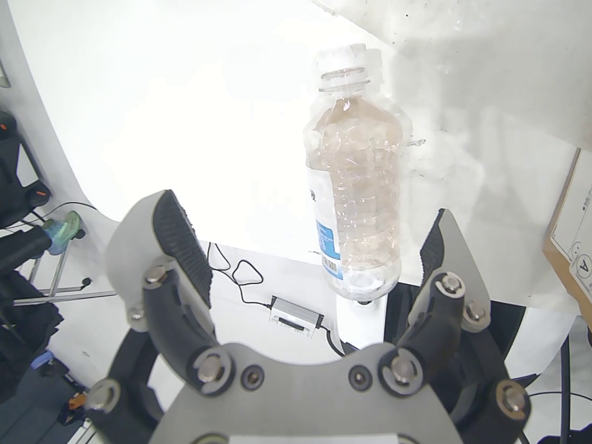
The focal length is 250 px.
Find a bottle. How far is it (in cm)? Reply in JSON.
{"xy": [353, 142], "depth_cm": 15.4}
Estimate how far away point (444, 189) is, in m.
0.204
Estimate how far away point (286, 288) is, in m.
1.301
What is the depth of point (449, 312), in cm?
7.4
